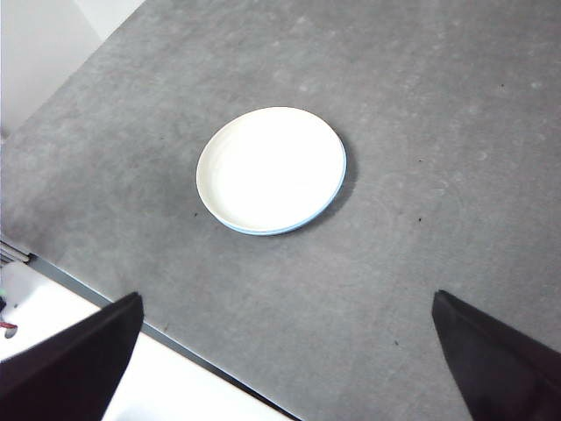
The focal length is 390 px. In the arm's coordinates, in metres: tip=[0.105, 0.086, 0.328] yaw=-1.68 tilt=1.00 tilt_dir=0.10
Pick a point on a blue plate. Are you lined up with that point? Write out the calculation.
Blue plate: pixel (337, 188)
Spot straight below the gripper: below the image
Gap right in the image: about -0.025 m
Gap up in the image: about 0.264 m
Image right, in the arm's axes = (cos(yaw), sin(yaw)) = (cos(-1.68), sin(-1.68)) = (-0.109, -0.994)
Image up, in the arm's axes = (-sin(yaw), cos(yaw)) = (0.994, -0.109)
Move = gap right * image right + gap up * image up = -0.025 * (-0.109, -0.994) + 0.264 * (0.994, -0.109) = (0.265, -0.004) m
Target = tip + move = (0.105, 0.086) + (0.265, -0.004) = (0.370, 0.082) m
Length of the move = sqrt(0.265^2 + (-0.004)^2) = 0.265 m
Lined up (within 0.02 m)? 0.265 >= 0.02, so no
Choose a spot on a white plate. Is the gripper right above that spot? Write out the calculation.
White plate: pixel (267, 167)
Spot straight below the gripper: below the image
Gap right in the image: about -0.121 m
Gap up in the image: about 0.318 m
Image right, in the arm's axes = (cos(yaw), sin(yaw)) = (cos(-1.68), sin(-1.68)) = (-0.109, -0.994)
Image up, in the arm's axes = (-sin(yaw), cos(yaw)) = (0.994, -0.109)
Move = gap right * image right + gap up * image up = -0.121 * (-0.109, -0.994) + 0.318 * (0.994, -0.109) = (0.329, 0.086) m
Target = tip + move = (0.105, 0.086) + (0.329, 0.086) = (0.434, 0.172) m
Length of the move = sqrt(0.329^2 + 0.086^2) = 0.340 m
Lined up (within 0.02 m)? 0.340 >= 0.02, so no
